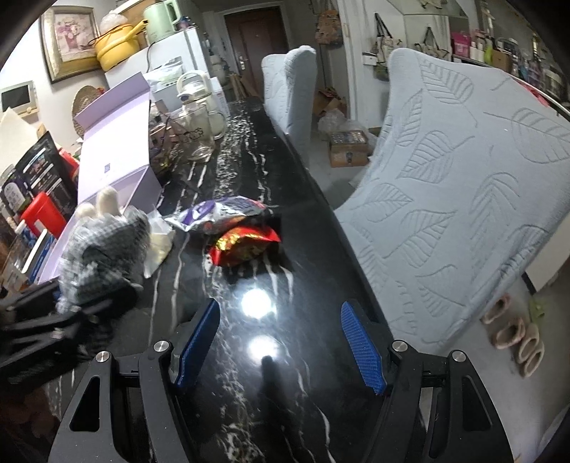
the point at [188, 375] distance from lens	6.7cm.
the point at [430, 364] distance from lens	6.4cm.
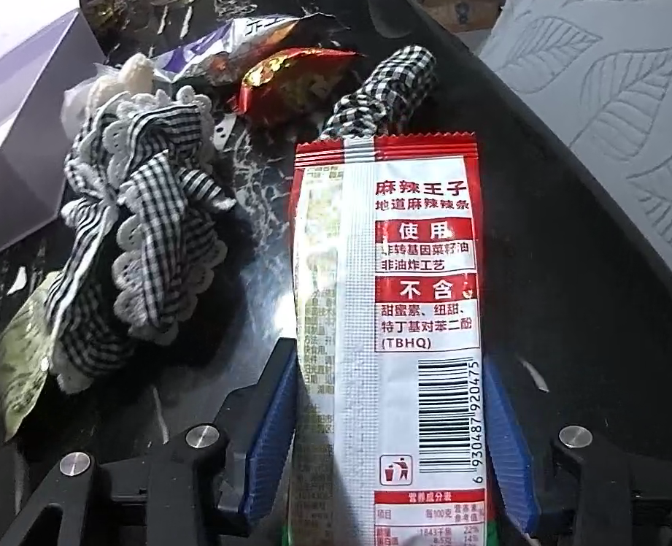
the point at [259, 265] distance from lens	17.3cm.
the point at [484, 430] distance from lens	10.2cm.
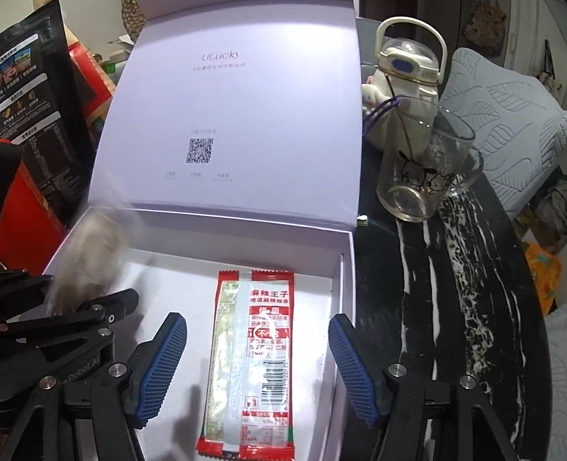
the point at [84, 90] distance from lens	18.0cm.
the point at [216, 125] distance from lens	17.4cm.
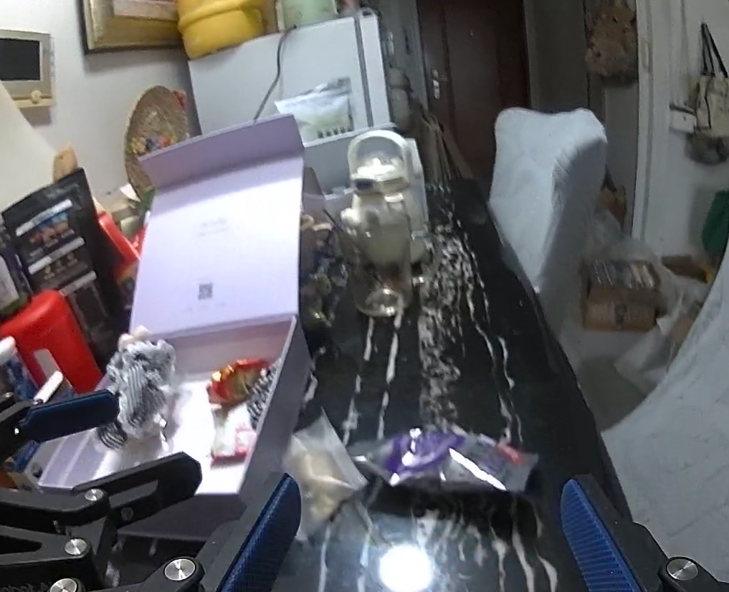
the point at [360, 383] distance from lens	43.1cm.
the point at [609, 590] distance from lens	6.5cm.
